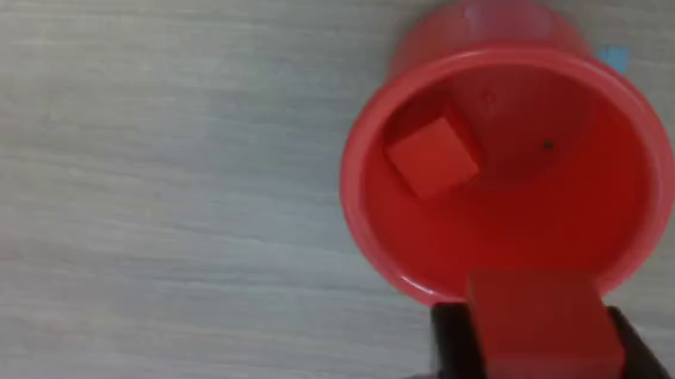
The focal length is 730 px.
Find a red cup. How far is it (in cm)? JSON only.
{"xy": [502, 153], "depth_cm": 27.8}
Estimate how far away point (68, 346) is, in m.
0.354
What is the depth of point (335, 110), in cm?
28.6
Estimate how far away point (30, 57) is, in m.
0.287
